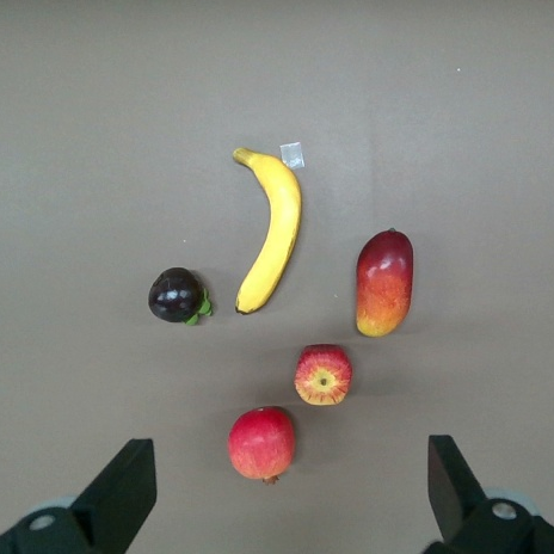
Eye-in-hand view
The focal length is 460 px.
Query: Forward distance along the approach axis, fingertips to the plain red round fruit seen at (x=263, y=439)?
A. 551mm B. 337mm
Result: B
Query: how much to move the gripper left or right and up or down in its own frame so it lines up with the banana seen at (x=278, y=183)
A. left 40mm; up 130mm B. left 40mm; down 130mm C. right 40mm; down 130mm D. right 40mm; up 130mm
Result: A
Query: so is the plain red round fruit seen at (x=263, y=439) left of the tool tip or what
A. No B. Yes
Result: B
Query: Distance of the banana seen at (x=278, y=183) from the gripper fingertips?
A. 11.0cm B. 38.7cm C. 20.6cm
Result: B
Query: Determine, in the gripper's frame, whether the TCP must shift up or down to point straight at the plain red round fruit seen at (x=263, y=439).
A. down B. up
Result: A
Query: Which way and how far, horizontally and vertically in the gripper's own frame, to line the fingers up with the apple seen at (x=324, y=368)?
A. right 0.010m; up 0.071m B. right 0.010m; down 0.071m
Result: B
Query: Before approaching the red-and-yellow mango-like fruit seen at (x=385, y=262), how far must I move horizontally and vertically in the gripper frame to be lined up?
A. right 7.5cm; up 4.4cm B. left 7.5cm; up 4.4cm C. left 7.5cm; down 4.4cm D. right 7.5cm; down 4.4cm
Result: A
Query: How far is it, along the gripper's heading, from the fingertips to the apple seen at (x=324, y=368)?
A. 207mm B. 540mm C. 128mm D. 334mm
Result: D
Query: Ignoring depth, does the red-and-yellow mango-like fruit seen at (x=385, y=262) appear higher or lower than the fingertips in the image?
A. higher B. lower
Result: A
